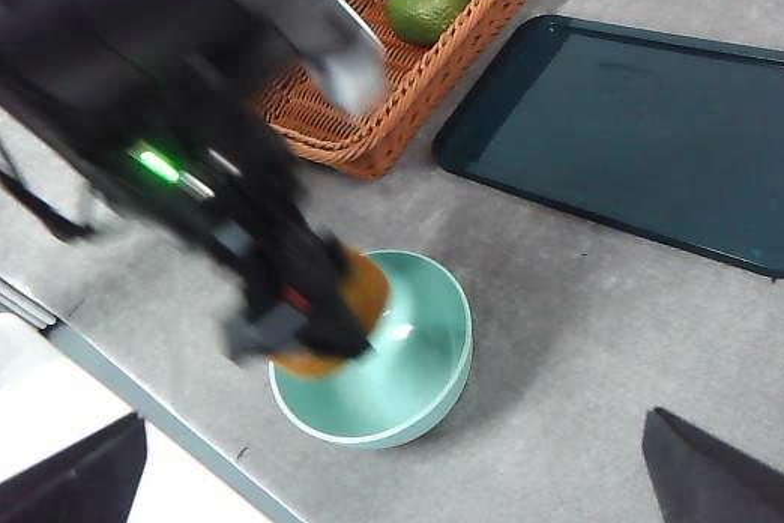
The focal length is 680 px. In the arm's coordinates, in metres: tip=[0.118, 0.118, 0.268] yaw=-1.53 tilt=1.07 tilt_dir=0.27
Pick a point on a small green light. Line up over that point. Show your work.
Small green light: at (155, 163)
Going straight down, the gripper lands: below the picture
Error right in the picture ~ -0.098 m
Error up in the picture ~ 0.121 m
Picture right, in the arm's axes = (cos(yaw), sin(yaw)) = (cos(-1.53), sin(-1.53)) = (0.041, -0.999)
Picture up, in the arm's axes = (-sin(yaw), cos(yaw)) = (0.999, 0.041)
Move = error right * picture right + error up * picture up = -0.098 * (0.041, -0.999) + 0.121 * (0.999, 0.041) = (0.117, 0.103) m
Target = tip + move = (0.118, 0.118) + (0.117, 0.103) = (0.235, 0.221) m
Length of the move = sqrt(0.117**2 + 0.103**2) = 0.156 m
Lined up to begin with (within 0.02 m)? 0.156 >= 0.02, so no
